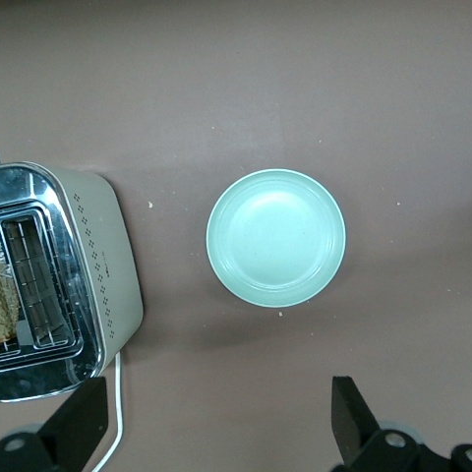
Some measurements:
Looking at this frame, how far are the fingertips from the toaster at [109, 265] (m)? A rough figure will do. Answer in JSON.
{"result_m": 0.33}
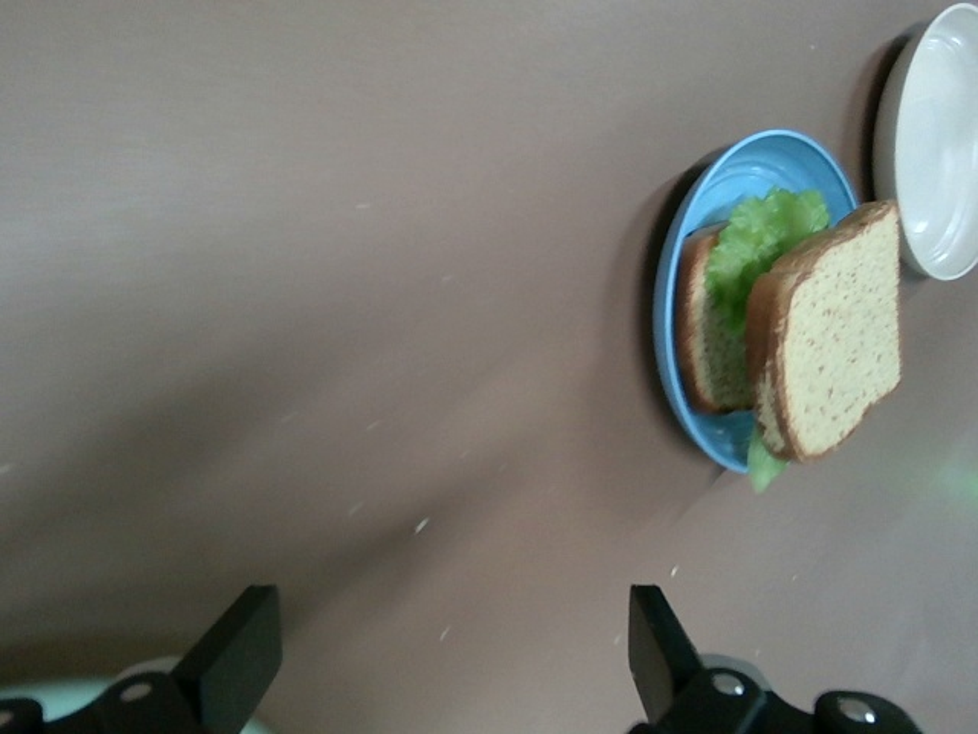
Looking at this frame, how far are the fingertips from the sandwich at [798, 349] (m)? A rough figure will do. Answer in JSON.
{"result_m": 0.21}
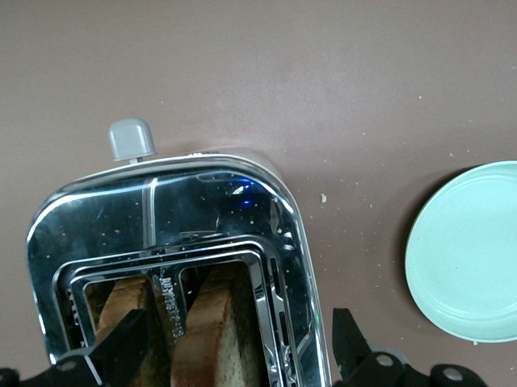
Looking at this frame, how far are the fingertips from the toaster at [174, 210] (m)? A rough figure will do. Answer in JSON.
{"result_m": 0.07}
